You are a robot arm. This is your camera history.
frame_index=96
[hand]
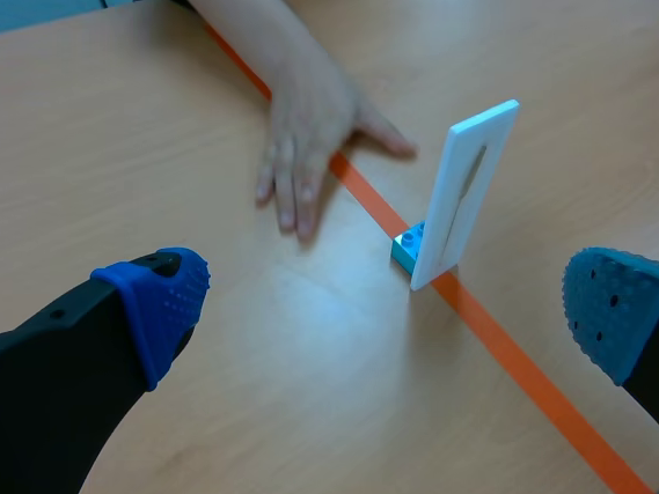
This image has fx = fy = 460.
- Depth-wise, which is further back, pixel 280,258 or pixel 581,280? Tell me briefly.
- Pixel 280,258, I'd say.
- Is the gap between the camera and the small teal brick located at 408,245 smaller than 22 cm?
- no
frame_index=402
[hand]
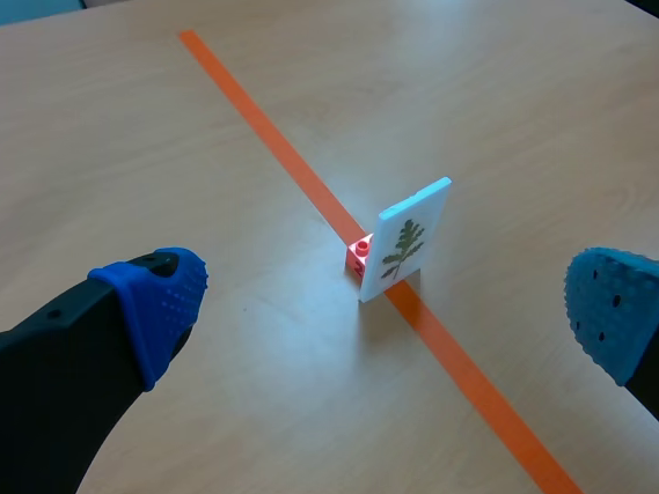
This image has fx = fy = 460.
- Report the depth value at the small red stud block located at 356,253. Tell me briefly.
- Maybe 32.3 cm.
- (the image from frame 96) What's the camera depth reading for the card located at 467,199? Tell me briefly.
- It's roughly 27.3 cm from the lens.
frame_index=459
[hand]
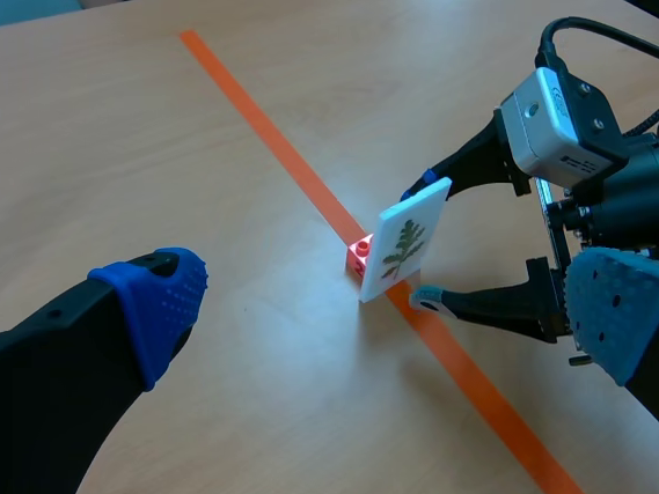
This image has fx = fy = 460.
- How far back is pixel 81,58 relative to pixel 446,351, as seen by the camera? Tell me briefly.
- 16.1 cm, approximately.
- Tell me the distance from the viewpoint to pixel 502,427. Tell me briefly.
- 27.4 cm.
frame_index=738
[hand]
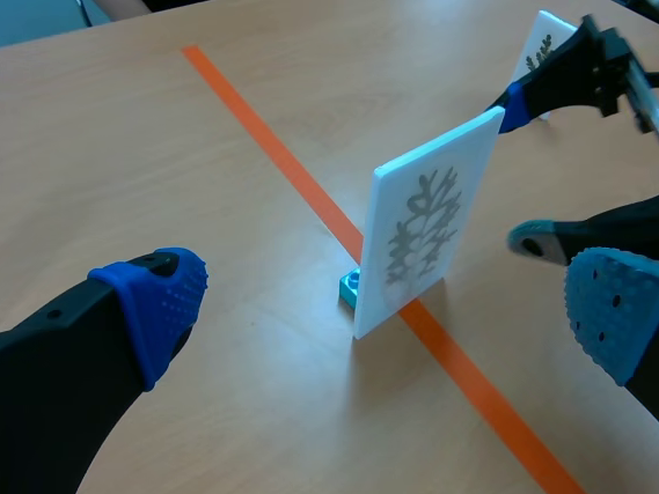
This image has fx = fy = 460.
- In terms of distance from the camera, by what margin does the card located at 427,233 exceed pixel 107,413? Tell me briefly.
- I'd say 18.1 cm.
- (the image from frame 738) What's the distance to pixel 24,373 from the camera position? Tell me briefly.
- I'd say 6.6 cm.
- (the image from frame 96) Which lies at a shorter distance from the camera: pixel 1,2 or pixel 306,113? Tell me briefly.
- I'd say pixel 306,113.
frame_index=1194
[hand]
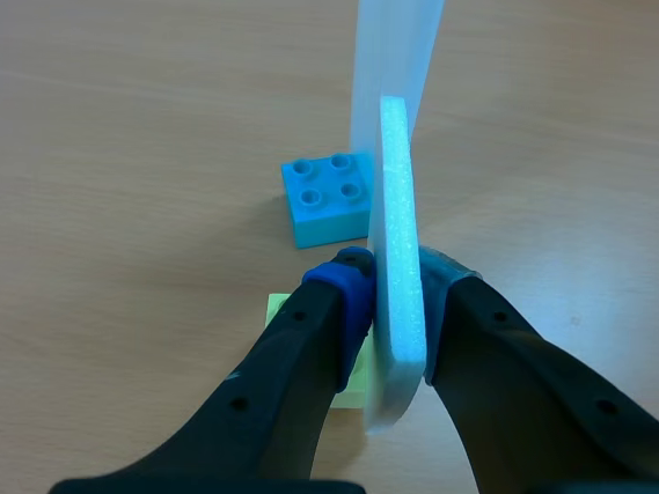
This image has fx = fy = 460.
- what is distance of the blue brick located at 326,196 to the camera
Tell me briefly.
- Roughly 17.8 cm from the viewpoint.
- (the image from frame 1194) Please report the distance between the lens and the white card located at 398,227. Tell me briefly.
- It's about 12.5 cm away.
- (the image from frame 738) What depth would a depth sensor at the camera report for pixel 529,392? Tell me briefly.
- Roughly 29.0 cm from the viewpoint.
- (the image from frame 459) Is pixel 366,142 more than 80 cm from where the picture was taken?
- no
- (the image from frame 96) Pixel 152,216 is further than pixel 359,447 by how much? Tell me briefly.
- The gap is 9.4 cm.
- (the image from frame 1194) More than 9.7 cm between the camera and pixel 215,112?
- yes
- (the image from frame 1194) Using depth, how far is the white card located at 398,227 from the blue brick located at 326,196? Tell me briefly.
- I get 5.8 cm.
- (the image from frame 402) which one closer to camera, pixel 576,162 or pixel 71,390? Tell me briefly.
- Pixel 71,390 is in front.
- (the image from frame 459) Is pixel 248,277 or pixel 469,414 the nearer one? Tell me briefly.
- Pixel 469,414.
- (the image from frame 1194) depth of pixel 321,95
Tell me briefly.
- I'd estimate 24.3 cm.
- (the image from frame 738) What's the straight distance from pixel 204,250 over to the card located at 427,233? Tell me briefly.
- approx 17.4 cm
